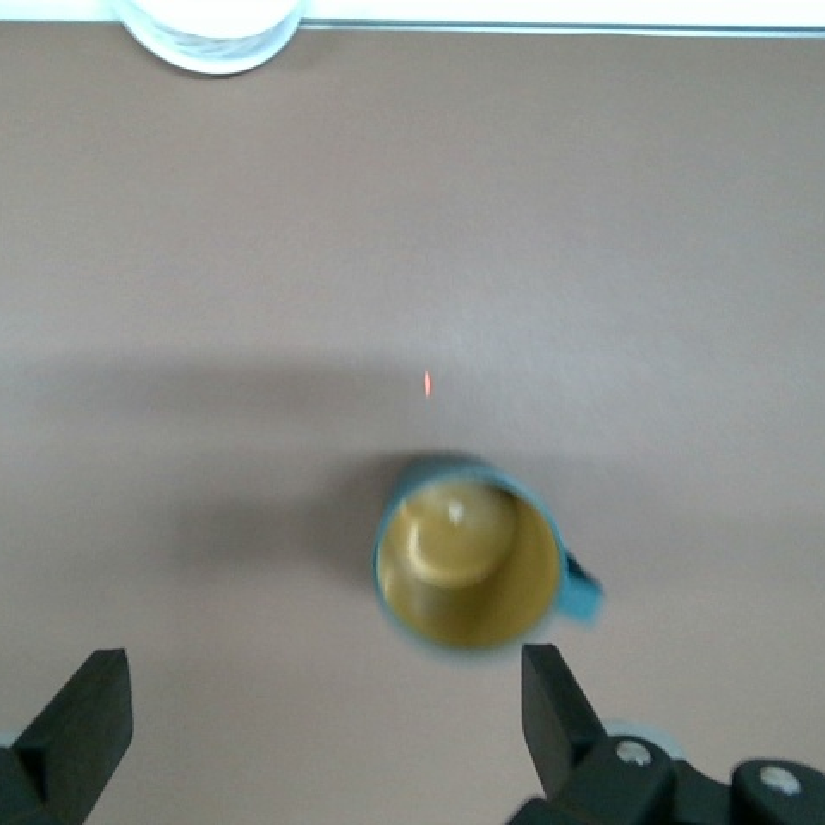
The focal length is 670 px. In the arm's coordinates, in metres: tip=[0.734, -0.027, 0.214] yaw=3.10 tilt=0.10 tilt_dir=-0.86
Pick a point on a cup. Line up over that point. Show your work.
Cup: at (475, 568)
Spot straight below the gripper: (374, 505)
Error right in the picture ~ 0.055 m
Error up in the picture ~ -0.034 m
Picture right, in the arm's axes = (cos(yaw), sin(yaw)) = (cos(3.10), sin(3.10)) = (-0.999, 0.042)
Picture up, in the arm's axes = (-sin(yaw), cos(yaw)) = (-0.042, -0.999)
Move = error right * picture right + error up * picture up = 0.055 * (-0.999, 0.042) + (-0.034) * (-0.042, -0.999) = (-0.054, 0.036) m
Target = tip + move = (0.734, -0.027) + (-0.054, 0.036) = (0.680, 0.009) m
Length of the move = sqrt((-0.054)**2 + 0.036**2) = 0.065 m
Lined up to begin with (within 0.02 m)? 0.065 >= 0.02, so no
